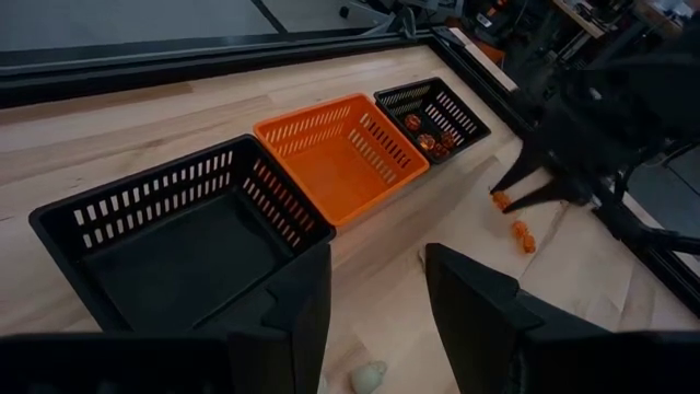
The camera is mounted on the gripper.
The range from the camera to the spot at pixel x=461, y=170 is 50.5 centimeters.
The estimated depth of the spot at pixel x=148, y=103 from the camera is 33.3 centimeters.
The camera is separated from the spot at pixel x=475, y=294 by 7.5 centimeters.
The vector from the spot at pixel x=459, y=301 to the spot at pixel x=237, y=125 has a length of 33.5 centimeters.
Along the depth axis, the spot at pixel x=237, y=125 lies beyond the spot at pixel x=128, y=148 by 6.8 centimeters.
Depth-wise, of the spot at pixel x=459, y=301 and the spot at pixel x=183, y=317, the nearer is the spot at pixel x=459, y=301.
